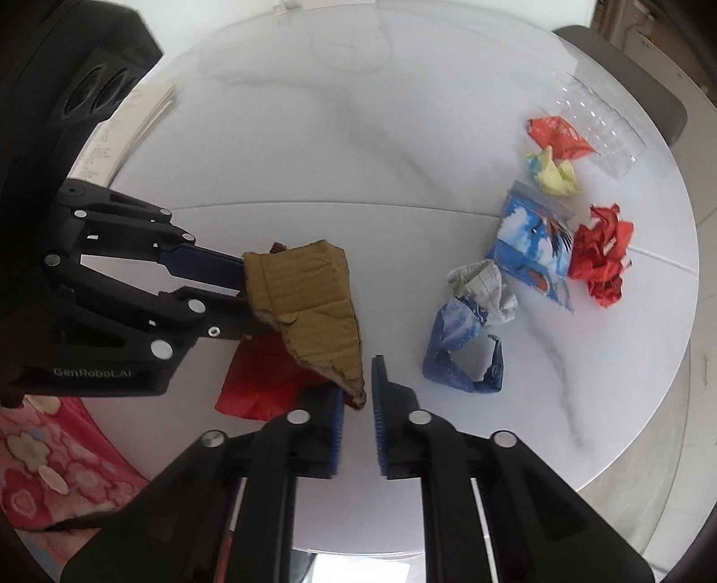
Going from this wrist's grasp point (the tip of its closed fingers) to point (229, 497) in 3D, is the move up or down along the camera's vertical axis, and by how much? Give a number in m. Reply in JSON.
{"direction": "down", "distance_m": 0.018}

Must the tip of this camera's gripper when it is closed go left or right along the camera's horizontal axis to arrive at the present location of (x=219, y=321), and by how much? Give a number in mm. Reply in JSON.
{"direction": "left", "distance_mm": 55}

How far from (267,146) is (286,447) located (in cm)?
24.3

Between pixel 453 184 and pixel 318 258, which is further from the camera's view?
pixel 453 184

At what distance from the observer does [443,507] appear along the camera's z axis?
4.4 centimetres

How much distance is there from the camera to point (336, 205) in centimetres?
18.7

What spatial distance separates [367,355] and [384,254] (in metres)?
0.063

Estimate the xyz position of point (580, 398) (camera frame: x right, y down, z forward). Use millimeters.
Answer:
(143, 66, 126)

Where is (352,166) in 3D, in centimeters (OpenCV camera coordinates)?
(-0.4, -10.0, 19.7)

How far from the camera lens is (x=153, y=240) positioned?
10.7 cm

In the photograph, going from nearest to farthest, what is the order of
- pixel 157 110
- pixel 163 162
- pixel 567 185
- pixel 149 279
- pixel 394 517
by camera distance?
pixel 394 517 → pixel 567 185 → pixel 149 279 → pixel 163 162 → pixel 157 110

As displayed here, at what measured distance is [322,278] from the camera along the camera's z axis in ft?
0.389

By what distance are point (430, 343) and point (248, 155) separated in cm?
22.2

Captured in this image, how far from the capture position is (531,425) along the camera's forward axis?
0.419 feet

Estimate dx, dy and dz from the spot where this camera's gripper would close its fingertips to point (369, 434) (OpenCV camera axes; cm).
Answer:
(0.5, 4.0, 1.0)

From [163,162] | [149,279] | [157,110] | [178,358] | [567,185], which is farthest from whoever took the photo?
[157,110]

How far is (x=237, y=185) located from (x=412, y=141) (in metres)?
0.151

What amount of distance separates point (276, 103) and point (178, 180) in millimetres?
135

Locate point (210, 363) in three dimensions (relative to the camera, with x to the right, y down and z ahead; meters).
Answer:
(-0.098, 0.045, 0.162)

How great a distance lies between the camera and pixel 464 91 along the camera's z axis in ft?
0.725

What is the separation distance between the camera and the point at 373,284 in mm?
166

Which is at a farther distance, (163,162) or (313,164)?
(163,162)

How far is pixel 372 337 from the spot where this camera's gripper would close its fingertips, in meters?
0.031

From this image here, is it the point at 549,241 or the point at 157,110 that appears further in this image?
the point at 157,110

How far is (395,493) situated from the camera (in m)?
0.127

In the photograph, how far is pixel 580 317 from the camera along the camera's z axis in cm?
14.2

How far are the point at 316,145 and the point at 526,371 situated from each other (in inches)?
9.12
